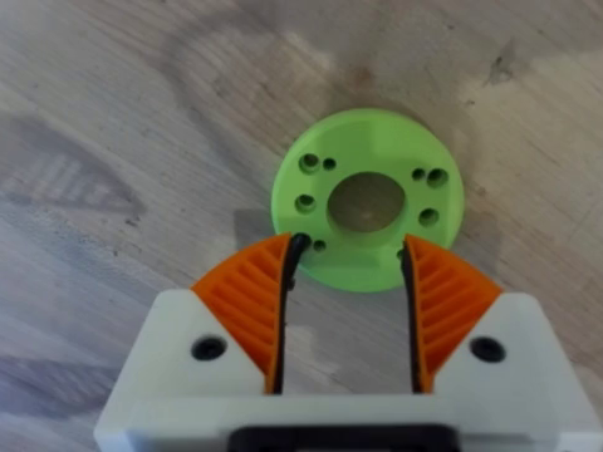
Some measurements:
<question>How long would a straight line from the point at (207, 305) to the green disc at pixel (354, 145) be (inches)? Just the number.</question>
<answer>3.6</answer>
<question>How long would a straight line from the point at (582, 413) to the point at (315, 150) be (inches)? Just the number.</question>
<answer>5.4</answer>
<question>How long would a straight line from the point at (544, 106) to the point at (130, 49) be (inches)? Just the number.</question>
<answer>7.3</answer>
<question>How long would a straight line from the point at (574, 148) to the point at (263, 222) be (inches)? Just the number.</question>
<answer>6.1</answer>
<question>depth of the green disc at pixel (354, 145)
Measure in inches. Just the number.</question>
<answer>7.8</answer>
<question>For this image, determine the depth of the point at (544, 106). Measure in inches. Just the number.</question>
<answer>7.9</answer>
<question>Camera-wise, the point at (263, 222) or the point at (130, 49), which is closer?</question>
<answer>point at (130, 49)</answer>
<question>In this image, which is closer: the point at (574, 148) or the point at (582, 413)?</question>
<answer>point at (582, 413)</answer>
